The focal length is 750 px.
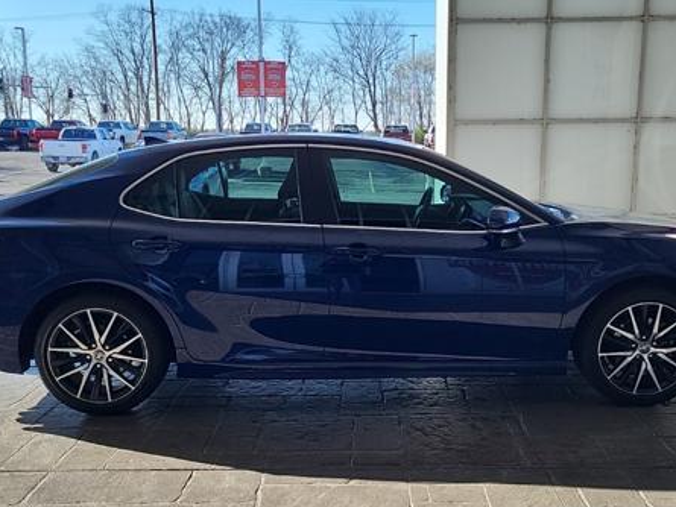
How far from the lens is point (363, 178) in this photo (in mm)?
4481

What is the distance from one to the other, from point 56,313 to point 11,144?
4890 centimetres

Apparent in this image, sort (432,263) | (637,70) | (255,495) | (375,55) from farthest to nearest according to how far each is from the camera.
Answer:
(375,55) → (637,70) → (432,263) → (255,495)

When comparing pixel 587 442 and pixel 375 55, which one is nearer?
pixel 587 442

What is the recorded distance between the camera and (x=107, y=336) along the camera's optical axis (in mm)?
4417

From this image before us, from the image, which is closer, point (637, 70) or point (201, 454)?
point (201, 454)

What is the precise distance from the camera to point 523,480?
3.61 metres

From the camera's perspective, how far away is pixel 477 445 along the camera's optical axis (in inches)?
158

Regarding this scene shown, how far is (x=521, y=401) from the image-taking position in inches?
184

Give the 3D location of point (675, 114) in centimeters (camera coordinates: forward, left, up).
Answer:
(1036, -468, 193)

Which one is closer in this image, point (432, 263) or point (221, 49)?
point (432, 263)

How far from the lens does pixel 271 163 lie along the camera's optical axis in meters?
4.50

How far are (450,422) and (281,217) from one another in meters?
1.55

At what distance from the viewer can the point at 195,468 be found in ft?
12.5

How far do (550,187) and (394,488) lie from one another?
7.69m

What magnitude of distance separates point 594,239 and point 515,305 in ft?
2.01

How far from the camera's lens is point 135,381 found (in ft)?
14.6

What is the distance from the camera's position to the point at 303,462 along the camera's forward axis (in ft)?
12.7

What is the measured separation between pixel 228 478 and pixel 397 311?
1.33 meters

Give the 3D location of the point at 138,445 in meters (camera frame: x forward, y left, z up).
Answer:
(4.12, 1.09, -1.06)

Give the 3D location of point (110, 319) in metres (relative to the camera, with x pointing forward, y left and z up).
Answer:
(4.40, 1.33, -0.39)

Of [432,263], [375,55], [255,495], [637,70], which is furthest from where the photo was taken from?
[375,55]

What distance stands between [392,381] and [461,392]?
50 cm
